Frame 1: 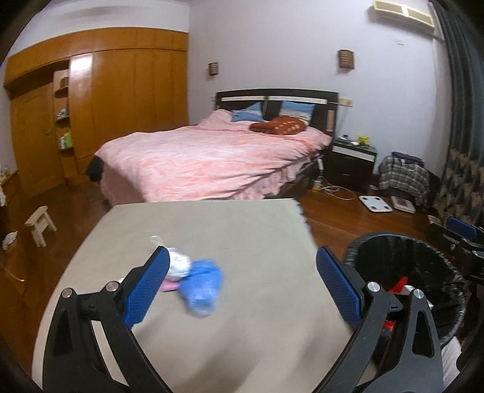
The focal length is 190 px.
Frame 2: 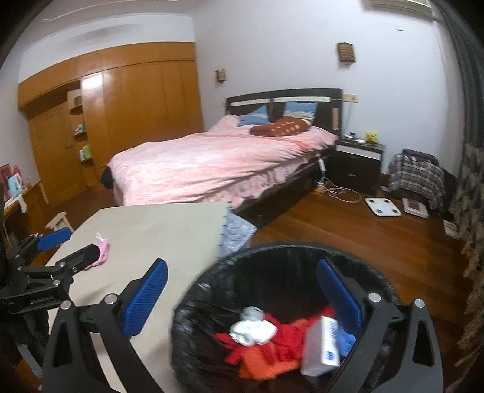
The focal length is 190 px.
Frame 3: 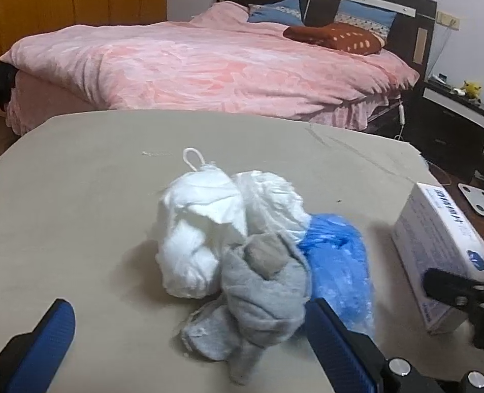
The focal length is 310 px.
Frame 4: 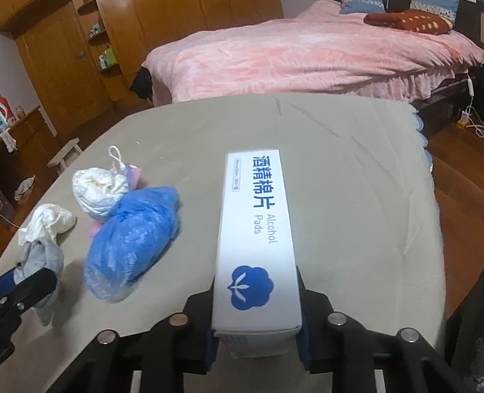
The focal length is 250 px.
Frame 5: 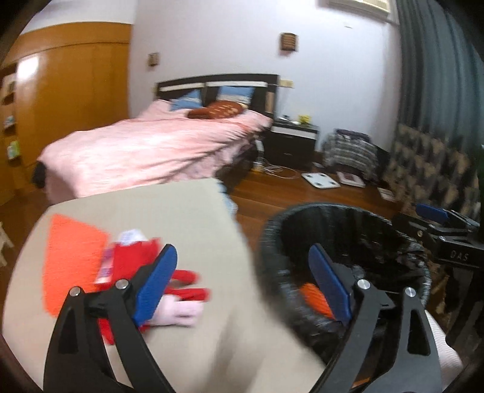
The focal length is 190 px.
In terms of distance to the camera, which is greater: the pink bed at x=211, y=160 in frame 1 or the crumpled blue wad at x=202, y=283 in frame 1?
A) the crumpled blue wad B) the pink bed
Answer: B
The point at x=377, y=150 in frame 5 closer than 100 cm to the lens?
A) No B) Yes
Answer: A
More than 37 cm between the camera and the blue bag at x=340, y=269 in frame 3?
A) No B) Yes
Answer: A
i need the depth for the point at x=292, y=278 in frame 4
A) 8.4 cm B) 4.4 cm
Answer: A
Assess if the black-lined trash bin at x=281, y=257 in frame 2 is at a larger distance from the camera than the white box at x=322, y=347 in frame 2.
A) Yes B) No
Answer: A
